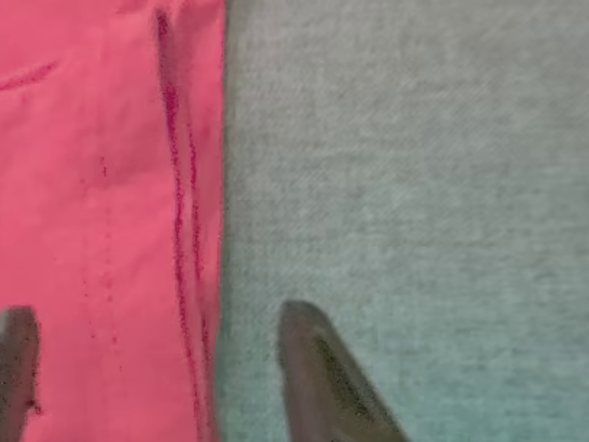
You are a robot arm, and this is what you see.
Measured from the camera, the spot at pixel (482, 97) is 0.144 metres away.
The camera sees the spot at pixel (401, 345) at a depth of 0.123 metres.
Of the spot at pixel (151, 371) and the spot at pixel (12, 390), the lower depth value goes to the spot at pixel (12, 390).
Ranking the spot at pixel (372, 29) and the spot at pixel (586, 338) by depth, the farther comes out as the spot at pixel (372, 29).
